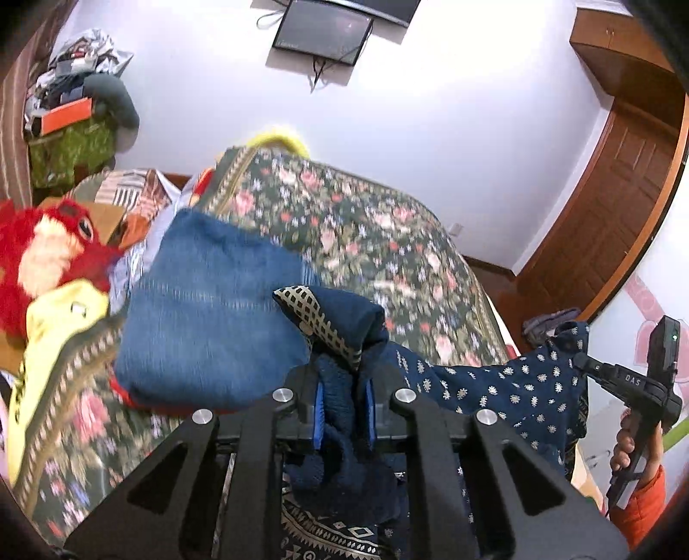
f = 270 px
Estimate the camera's range to the surface at [440, 210]. Measure in meters.
1.623 m
What depth does the camera see the surface at [226, 436] at? Measure in meters.
0.060 m
How far is the surface at [347, 179] from me, looking through this camera? Measure in meters.
0.714 m
The surface at [199, 190] or the surface at [528, 135], which one's closer?
the surface at [199, 190]
The surface at [172, 319] — depth? Measure in meters.
0.216 m
